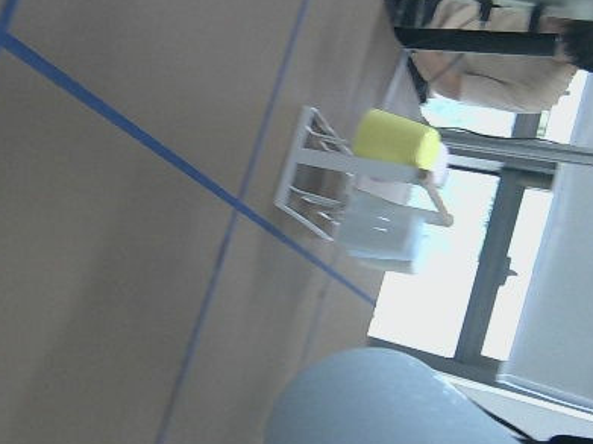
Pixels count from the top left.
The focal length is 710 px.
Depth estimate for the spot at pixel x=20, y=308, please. 0.482 m.
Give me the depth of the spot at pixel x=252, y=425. 0.965 m.
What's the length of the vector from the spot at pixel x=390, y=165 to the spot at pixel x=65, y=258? 0.430 m.
